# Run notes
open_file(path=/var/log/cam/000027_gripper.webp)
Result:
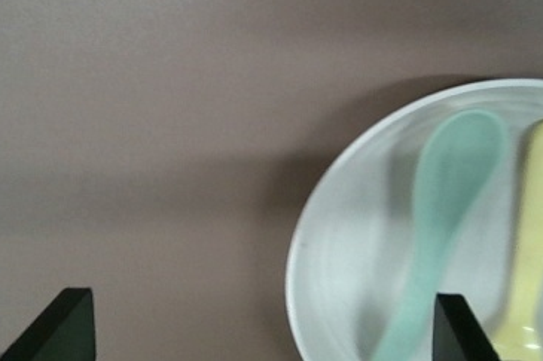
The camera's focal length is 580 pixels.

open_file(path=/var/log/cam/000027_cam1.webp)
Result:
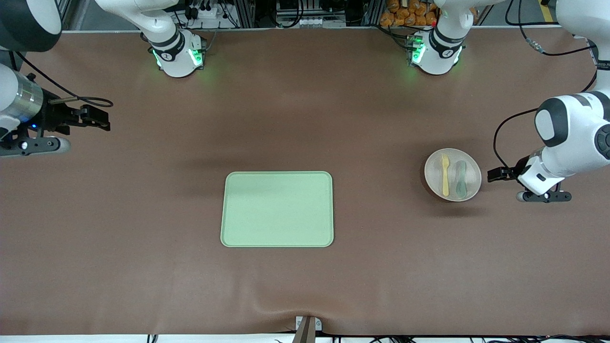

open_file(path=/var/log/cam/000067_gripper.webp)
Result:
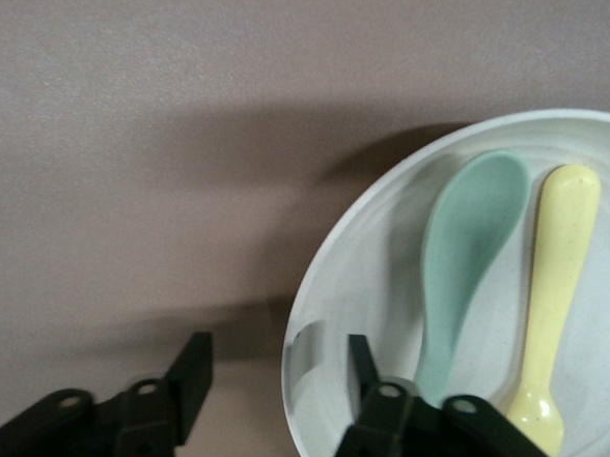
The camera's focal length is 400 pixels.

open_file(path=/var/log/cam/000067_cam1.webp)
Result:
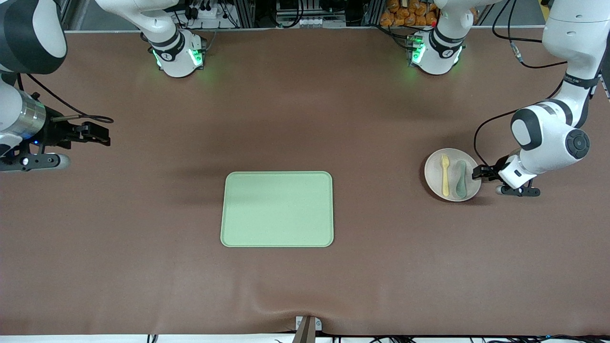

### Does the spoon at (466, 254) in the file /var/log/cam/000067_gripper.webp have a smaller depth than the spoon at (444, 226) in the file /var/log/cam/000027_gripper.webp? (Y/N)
Y

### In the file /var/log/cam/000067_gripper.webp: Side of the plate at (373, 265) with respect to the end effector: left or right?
right

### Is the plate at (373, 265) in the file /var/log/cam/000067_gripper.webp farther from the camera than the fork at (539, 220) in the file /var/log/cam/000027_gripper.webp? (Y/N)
N

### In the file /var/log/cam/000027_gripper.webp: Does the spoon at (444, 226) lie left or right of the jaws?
right

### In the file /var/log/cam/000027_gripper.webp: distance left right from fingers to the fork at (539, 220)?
0.125 metres to the right

